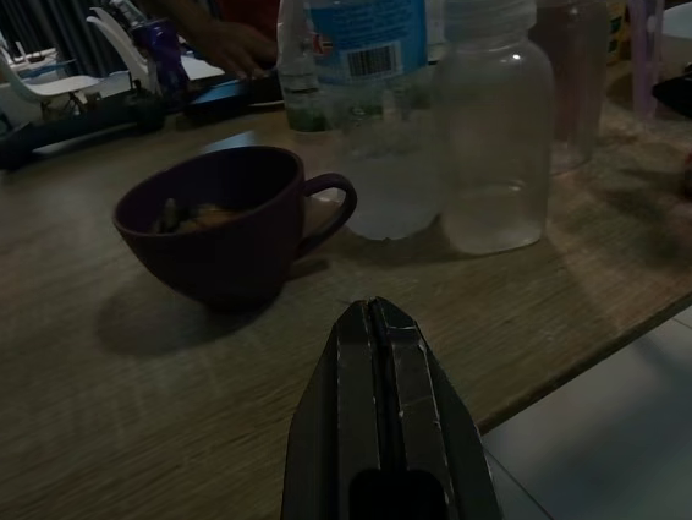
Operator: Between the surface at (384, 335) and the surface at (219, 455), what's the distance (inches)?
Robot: 4.1 inches
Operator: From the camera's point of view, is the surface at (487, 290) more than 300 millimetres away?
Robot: No
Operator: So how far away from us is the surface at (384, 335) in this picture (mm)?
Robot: 89 millimetres
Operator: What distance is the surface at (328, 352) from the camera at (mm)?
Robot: 88 millimetres
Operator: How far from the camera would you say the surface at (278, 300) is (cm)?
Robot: 25.4 centimetres
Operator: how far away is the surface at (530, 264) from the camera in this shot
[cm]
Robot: 24.1 centimetres
